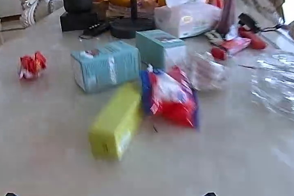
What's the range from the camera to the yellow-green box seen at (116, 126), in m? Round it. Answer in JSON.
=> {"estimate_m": 0.23}
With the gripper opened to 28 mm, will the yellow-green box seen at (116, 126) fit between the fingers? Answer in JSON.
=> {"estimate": false}
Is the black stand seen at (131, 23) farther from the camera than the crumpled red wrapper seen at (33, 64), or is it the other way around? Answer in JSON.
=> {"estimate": "black stand"}
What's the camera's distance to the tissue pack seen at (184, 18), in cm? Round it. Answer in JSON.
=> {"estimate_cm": 46}
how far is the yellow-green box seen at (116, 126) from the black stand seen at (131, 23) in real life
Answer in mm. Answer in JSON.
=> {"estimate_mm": 400}
